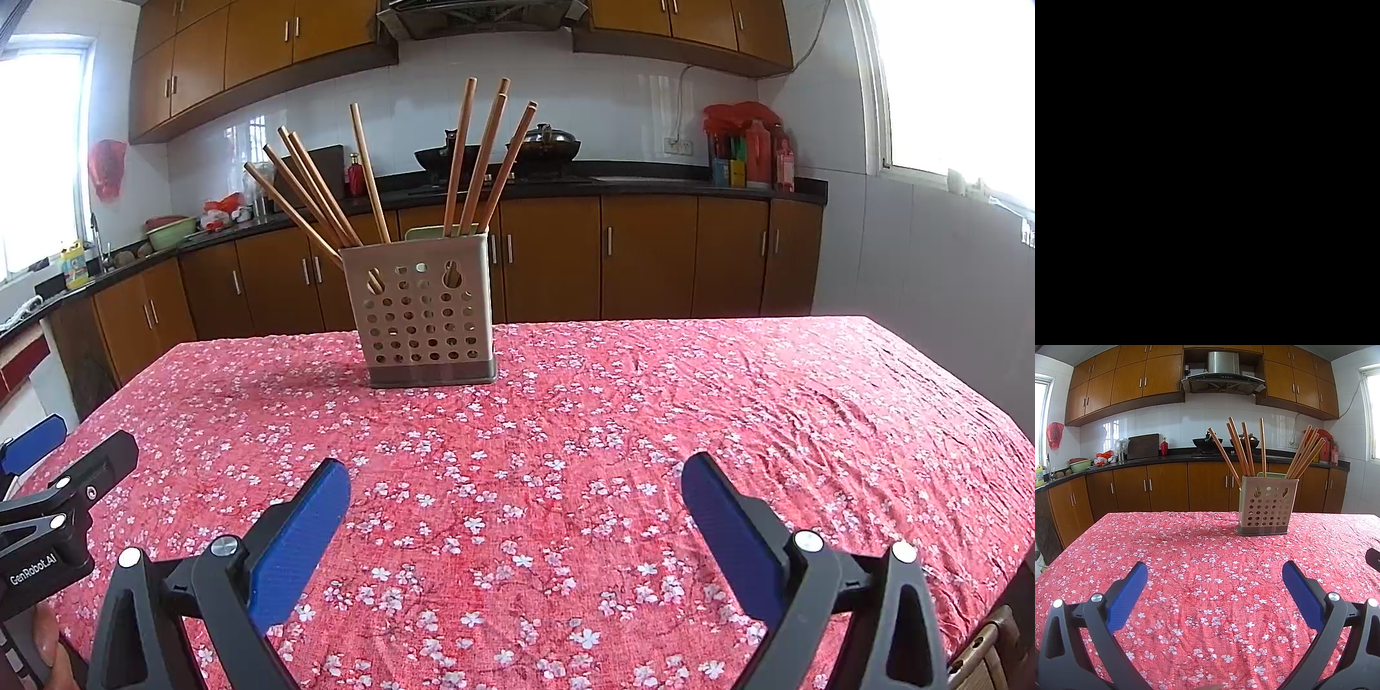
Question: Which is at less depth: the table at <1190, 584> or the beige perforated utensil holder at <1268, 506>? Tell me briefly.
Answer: Pretty sure it's the table.

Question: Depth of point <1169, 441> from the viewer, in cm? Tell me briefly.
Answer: That's 180.2 cm.

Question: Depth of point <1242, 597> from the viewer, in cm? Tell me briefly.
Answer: Approximately 21.4 cm.

